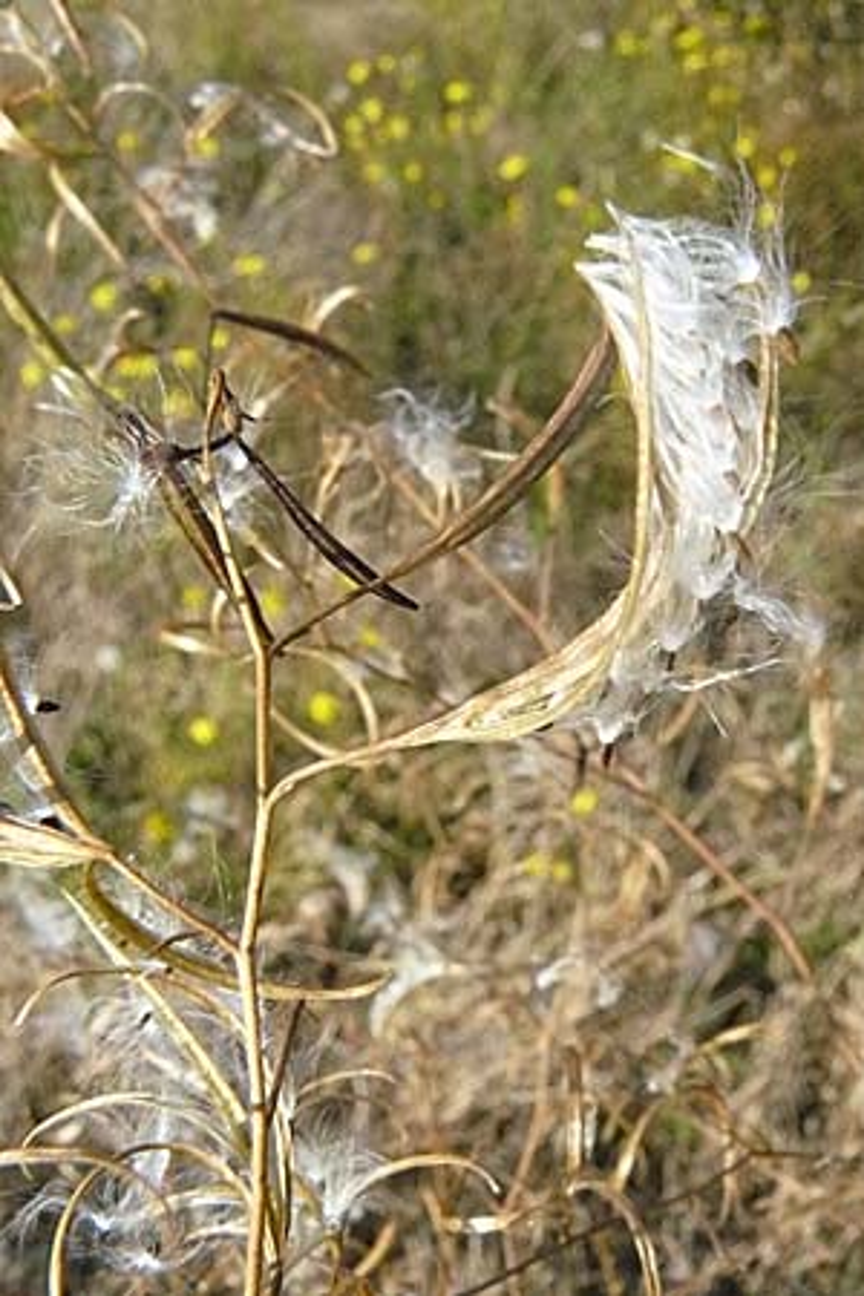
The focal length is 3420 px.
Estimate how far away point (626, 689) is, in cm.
17.4
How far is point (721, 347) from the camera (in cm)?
16.8
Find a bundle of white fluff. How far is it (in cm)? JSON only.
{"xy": [684, 485], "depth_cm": 16.4}
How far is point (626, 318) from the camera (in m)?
0.164
